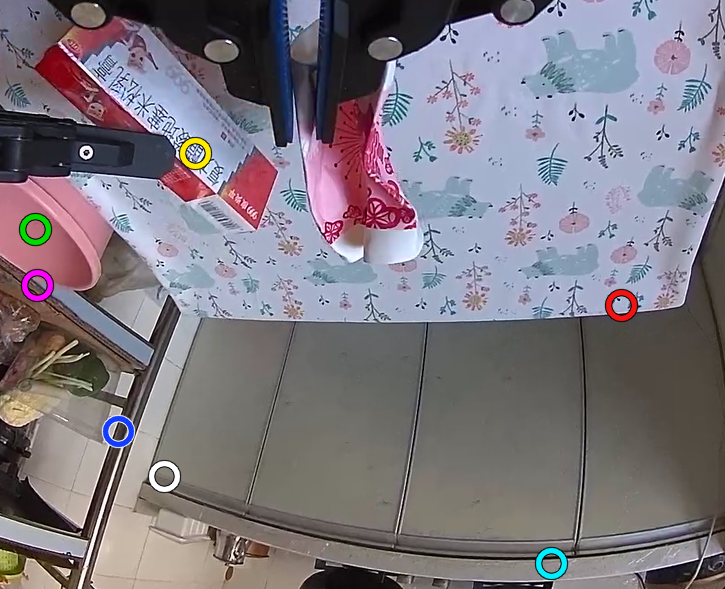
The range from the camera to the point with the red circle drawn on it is 33.1 cm.
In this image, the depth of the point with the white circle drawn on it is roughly 112.0 cm.
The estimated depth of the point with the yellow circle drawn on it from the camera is 17.5 cm.
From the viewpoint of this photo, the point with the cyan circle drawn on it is 69.9 cm away.
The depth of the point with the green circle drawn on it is 43.2 cm.
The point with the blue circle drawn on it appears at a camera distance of 65.2 cm.
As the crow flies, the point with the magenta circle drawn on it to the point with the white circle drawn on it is 84.7 cm.
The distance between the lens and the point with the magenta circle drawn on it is 50.5 cm.
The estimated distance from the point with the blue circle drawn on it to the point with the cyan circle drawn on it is 88.7 cm.
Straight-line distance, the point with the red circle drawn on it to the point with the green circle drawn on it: 66.5 cm.
